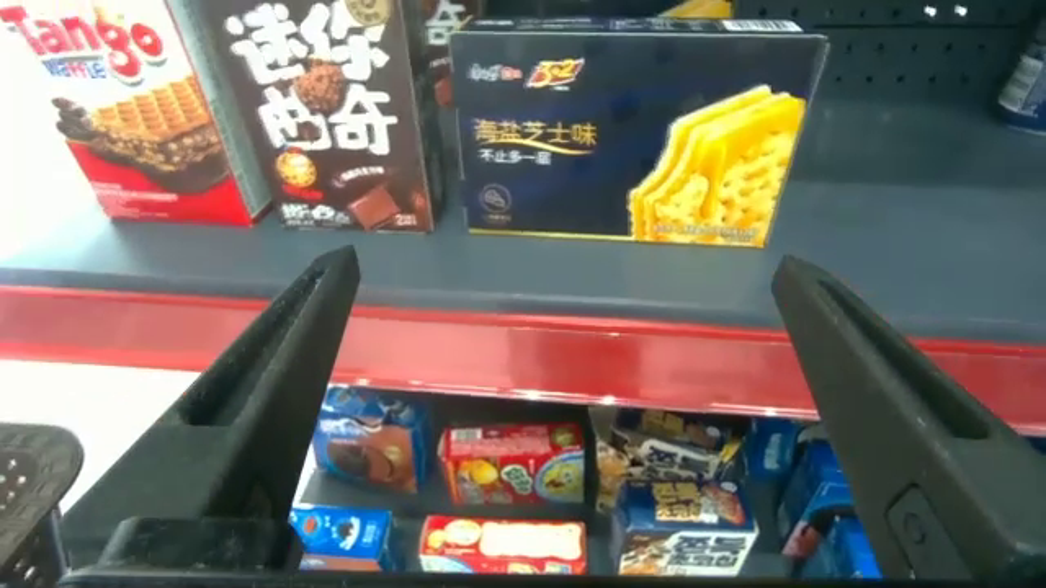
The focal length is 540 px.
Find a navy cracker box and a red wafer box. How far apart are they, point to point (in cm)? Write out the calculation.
Navy cracker box: pixel (638, 139), depth ≈ 25.1 cm
Red wafer box: pixel (123, 106), depth ≈ 26.2 cm
Difference in the image plane ≈ 25.2 cm
Depth difference = 26.2 - 25.1 = 1.1 cm
Straight-line distance = √(difference in the image plane² + depth difference²) = √(25.2² + 1.1²) = 25.2 cm
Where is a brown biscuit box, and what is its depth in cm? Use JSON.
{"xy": [327, 106], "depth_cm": 25.1}
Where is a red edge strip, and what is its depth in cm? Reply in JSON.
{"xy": [540, 351], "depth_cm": 24.7}
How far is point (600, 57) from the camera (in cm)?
23.2
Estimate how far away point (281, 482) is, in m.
0.09
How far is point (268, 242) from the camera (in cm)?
28.8
